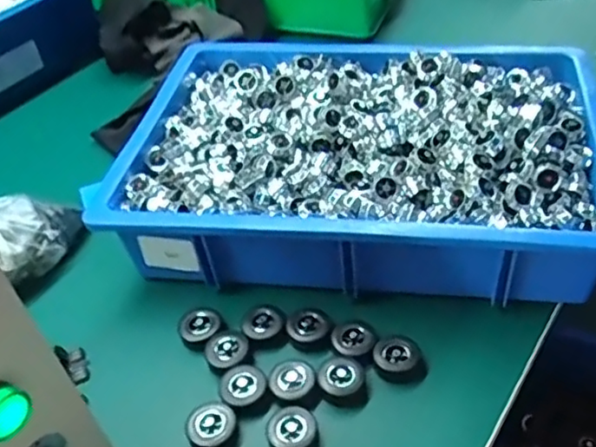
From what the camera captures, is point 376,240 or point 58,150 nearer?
point 376,240

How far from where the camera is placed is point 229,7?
909 millimetres

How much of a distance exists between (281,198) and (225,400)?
0.592ft

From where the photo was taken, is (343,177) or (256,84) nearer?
(343,177)

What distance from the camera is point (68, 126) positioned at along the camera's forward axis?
0.902m

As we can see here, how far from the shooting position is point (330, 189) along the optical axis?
550mm

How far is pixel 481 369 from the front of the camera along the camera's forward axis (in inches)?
20.14

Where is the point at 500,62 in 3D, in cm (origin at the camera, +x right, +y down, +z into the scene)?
(21.5, -17.0, 65.1)

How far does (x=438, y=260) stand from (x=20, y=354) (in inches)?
11.94

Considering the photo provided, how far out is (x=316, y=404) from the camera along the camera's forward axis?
1.584ft

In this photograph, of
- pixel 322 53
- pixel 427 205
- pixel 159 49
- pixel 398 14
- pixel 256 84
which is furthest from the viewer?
pixel 398 14

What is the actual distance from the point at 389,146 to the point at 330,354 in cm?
19.4

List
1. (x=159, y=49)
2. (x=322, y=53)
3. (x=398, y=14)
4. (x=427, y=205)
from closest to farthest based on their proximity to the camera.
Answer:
1. (x=427, y=205)
2. (x=322, y=53)
3. (x=159, y=49)
4. (x=398, y=14)

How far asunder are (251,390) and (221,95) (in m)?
0.304

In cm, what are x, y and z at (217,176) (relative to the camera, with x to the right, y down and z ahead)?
(-7.0, -4.1, 54.9)

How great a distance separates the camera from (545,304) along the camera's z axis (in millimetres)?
515

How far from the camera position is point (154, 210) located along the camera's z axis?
53.5 centimetres

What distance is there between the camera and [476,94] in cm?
55.9

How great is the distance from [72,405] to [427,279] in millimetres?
289

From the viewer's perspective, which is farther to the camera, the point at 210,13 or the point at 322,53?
the point at 210,13

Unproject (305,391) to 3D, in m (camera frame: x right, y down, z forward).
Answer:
(0.006, 0.129, 0.474)

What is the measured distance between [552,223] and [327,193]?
0.623 feet

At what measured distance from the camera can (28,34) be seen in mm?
830
